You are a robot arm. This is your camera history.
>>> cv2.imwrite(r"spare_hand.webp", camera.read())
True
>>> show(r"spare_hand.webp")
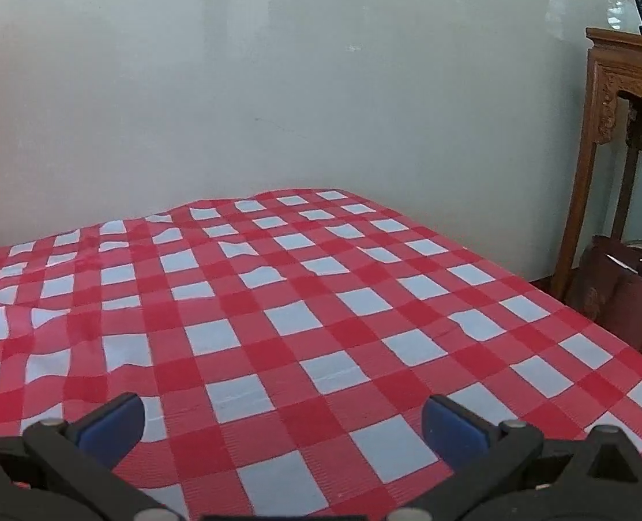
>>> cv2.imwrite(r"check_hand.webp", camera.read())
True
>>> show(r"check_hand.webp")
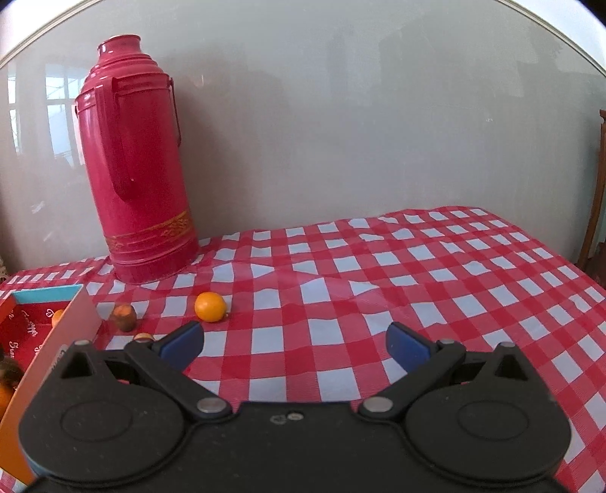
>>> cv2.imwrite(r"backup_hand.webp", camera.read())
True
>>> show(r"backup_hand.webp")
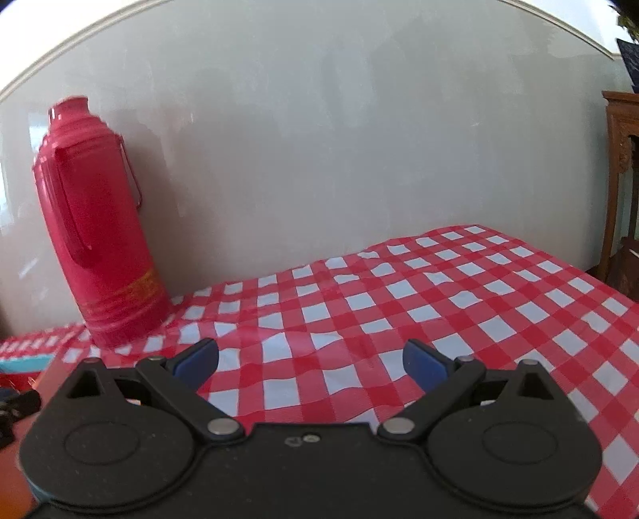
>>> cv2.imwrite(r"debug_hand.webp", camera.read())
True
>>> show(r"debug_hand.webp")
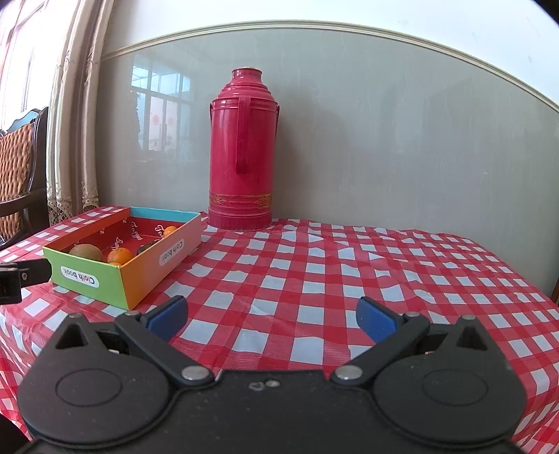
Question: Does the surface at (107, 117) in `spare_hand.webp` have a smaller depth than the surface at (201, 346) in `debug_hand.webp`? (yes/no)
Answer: no

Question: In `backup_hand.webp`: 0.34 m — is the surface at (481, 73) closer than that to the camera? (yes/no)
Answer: no

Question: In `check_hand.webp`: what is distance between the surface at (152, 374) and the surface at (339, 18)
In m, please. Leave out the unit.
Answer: 0.55

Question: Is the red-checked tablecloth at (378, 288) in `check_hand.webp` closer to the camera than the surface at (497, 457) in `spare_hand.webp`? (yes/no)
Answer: no

